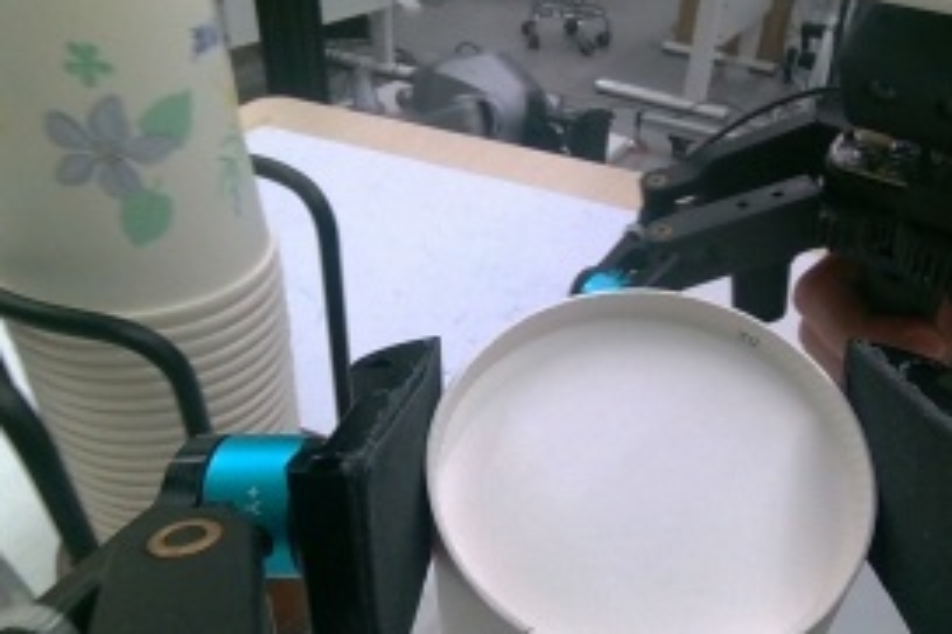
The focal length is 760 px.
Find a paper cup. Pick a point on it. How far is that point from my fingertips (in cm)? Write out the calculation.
Where the fingertips would meet: pixel (638, 438), depth ≈ 11.4 cm
Paper cup: pixel (649, 467), depth ≈ 9.0 cm
Ahead = object depth - fingertip depth = 9.0 - 11.4 = -2.4 cm
Right of the fingertips ≈ -0.1 cm
Down from the fingertips ≈ 0.2 cm
Total distance = sqrt(ahead^2 + right^2 + down^2) = sqrt((-2.4)^2 + (-0.1)^2 + 0.2^2) = 2.4 cm
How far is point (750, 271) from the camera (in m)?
0.219
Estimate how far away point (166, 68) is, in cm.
16.8
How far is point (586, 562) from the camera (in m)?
0.083
